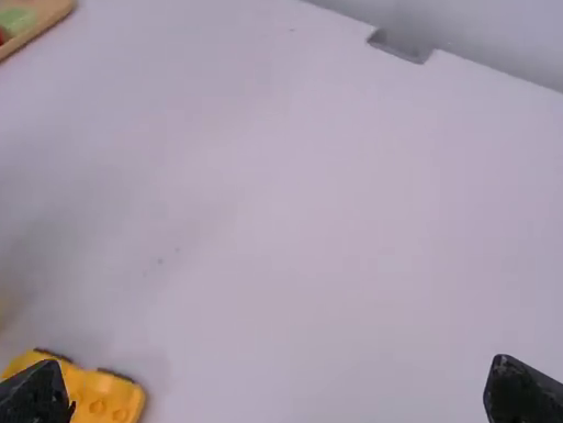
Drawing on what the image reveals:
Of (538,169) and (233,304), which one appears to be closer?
(233,304)

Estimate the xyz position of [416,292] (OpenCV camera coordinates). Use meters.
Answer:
(0.095, 0.058, 0.305)

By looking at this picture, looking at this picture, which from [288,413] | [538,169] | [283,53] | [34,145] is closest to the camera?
[288,413]

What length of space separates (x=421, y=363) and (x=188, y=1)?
0.464 metres

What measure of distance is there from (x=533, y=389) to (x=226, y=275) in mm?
258

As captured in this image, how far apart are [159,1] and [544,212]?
466mm

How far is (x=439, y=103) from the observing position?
0.402m

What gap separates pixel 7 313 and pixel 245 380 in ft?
0.614

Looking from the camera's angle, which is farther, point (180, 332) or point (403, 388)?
point (180, 332)

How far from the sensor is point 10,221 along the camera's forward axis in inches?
14.03

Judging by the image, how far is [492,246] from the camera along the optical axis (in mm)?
321

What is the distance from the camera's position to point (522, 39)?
1.346ft

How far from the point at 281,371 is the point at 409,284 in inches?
4.33

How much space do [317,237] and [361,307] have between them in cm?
6.3

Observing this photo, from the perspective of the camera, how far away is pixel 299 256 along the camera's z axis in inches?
12.79

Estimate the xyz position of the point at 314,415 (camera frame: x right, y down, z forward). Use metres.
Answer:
(0.021, 0.128, 0.265)

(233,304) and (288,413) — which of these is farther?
(233,304)

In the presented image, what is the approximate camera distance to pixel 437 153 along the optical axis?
0.371 meters

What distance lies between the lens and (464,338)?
28.5 cm

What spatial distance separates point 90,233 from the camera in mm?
346

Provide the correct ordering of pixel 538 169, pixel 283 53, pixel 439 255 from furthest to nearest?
1. pixel 283 53
2. pixel 538 169
3. pixel 439 255

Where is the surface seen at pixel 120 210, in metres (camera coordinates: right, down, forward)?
(-0.135, -0.001, 0.356)

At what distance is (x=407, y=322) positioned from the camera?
294 mm
